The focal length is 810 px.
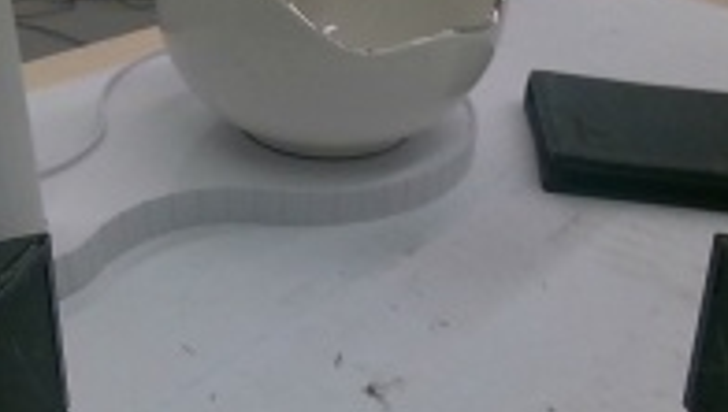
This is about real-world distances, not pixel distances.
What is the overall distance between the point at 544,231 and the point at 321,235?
0.087 m

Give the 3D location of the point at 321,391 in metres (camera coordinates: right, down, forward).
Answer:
(-0.013, 0.054, 0.232)

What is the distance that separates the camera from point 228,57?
28.5cm

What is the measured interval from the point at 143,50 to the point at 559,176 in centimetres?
25.4

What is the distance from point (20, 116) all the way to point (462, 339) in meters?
0.155

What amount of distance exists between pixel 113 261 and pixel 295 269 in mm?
64

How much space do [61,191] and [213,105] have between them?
65 millimetres

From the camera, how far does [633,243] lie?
1.051 feet

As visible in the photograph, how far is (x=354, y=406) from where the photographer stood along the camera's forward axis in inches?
8.99

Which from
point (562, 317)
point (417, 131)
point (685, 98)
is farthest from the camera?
point (685, 98)

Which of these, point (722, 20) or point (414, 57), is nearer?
point (414, 57)

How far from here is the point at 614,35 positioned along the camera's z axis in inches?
20.89

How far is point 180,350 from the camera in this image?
0.240 meters

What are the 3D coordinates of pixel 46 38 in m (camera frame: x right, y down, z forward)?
(-0.853, -0.446, 2.143)

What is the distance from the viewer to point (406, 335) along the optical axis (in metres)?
0.258

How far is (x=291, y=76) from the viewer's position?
28.0 centimetres

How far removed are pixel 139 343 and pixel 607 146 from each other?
0.212 metres

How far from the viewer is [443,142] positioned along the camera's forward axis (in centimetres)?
34.9

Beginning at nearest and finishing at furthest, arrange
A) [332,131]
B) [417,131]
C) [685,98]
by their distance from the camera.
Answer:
[332,131]
[417,131]
[685,98]

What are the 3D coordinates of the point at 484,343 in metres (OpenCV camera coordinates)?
(0.038, 0.044, 0.258)

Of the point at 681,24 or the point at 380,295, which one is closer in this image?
the point at 380,295

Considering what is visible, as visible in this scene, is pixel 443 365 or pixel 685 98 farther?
pixel 685 98

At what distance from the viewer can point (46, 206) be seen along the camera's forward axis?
27.9 cm
